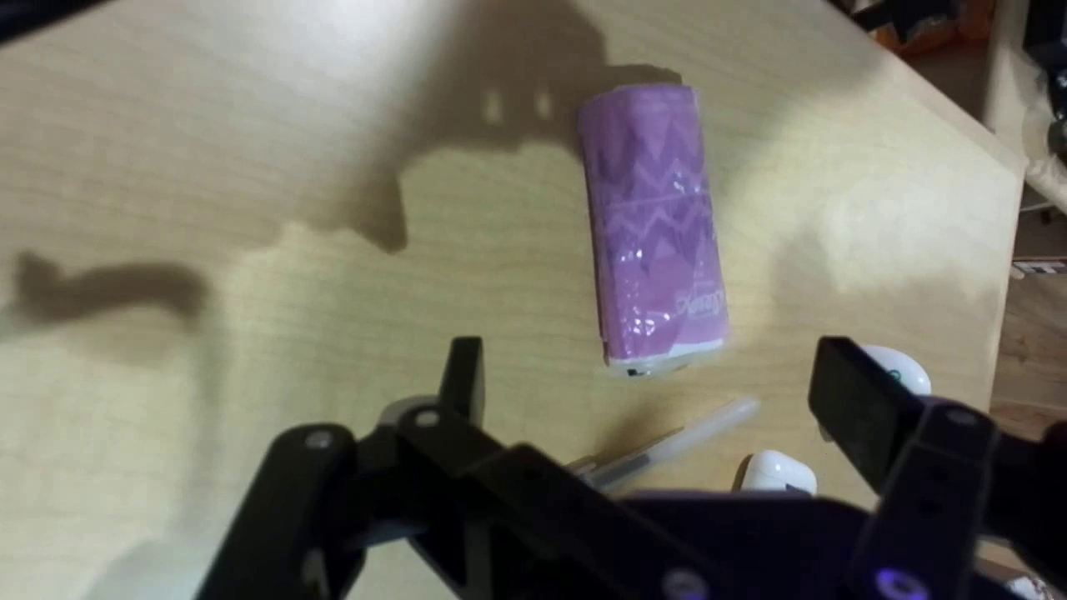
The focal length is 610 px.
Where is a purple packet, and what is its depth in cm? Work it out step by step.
Location: (661, 294)
Endpoints: (593, 236), (711, 220)
Span in pixels = √((711 − 593)² + (236 − 220)²) = 119 px
Physical span ≈ 5.1 cm
Depth = focal length × physical span / span in pixels = 610 × 5.1 / 119 = 26.1 cm
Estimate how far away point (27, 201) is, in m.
0.160
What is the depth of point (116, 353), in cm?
17.1
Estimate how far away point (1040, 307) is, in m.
2.005
